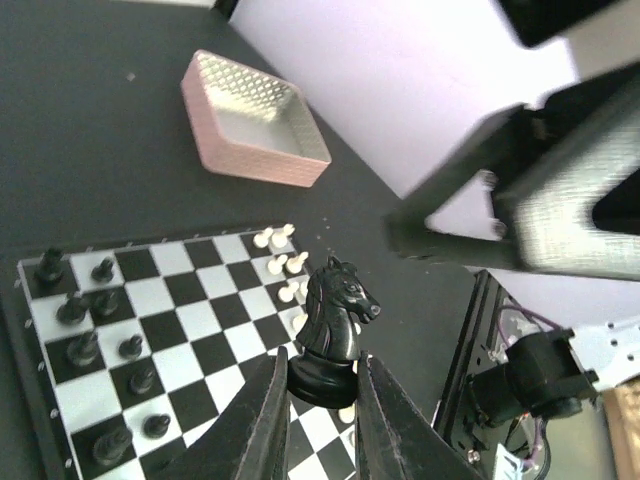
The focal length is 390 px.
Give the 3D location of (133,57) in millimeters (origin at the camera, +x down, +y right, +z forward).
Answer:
(-243, -248, 511)

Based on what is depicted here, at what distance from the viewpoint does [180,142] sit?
0.469 m

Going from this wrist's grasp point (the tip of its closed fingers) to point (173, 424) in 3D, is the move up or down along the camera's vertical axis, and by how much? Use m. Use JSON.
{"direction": "down", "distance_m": 0.096}

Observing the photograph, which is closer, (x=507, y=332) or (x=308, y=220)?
(x=308, y=220)

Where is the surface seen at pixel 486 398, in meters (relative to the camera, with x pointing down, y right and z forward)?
(0.192, 0.203, 0.480)

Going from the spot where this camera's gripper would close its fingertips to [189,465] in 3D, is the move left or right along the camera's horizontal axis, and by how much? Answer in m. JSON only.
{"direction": "left", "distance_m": 0.018}

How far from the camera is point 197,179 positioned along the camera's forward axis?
45.0 centimetres

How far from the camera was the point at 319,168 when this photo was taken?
1.793ft

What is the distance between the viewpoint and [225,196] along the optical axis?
46.0cm

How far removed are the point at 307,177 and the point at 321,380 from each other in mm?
490

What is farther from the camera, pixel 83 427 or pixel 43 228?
pixel 43 228

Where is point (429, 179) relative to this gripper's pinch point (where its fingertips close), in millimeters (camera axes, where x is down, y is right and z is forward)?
(-54, 35, 33)

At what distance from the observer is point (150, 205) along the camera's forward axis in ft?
1.284

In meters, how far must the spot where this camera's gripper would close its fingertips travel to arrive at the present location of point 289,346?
0.287

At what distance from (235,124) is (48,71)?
0.222 metres

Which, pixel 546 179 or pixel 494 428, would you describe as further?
pixel 494 428

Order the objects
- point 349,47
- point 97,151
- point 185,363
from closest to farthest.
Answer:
point 185,363 → point 97,151 → point 349,47

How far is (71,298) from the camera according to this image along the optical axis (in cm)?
27.8

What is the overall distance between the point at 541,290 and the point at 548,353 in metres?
0.355

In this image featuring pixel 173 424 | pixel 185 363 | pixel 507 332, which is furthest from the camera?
pixel 507 332

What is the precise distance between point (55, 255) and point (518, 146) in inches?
11.46

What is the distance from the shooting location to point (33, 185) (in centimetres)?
33.2

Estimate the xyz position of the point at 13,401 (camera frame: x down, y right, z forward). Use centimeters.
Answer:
(10.1, -19.5, 24.6)

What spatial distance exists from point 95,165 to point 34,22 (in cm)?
21.8

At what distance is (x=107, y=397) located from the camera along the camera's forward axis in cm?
26.2

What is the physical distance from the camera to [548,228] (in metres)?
0.081

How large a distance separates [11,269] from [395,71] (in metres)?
0.626
